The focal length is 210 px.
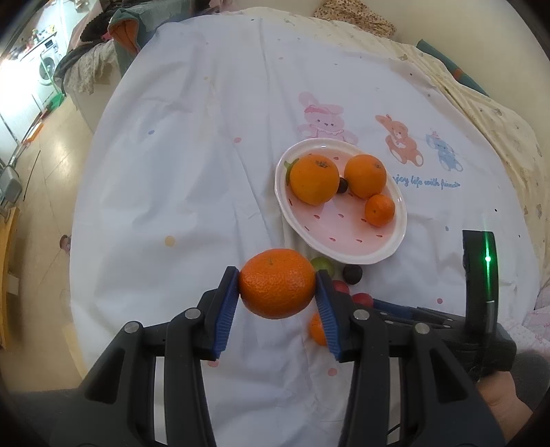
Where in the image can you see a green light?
(487, 259)

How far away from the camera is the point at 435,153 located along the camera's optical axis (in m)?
0.37

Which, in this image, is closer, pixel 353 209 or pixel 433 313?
pixel 433 313

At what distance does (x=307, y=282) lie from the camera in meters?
0.11

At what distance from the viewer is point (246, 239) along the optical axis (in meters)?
0.22

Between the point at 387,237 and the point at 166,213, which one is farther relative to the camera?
the point at 387,237

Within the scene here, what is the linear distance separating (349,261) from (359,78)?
50.8cm

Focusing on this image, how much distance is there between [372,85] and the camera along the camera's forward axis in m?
0.44

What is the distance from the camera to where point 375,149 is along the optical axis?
13.30 inches

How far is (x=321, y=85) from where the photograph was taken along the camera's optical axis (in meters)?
0.39

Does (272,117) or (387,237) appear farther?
(272,117)

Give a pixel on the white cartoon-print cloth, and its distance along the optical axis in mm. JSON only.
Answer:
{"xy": [172, 172], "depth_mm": 230}

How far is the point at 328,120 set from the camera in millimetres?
348

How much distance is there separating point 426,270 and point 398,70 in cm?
74.8

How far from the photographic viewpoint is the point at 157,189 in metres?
0.21

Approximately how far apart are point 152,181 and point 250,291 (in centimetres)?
19.4

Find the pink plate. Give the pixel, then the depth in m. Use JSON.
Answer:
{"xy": [347, 237], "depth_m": 0.263}

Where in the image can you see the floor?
(41, 193)

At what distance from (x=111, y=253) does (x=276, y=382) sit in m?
0.21

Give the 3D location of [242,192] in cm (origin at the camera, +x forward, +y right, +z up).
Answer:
(24.6, -4.0, 3.3)

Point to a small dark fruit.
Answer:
(342, 186)

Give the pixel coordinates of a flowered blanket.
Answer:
(481, 113)

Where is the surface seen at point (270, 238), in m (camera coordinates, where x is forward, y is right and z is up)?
(0.233, -0.006, -0.020)
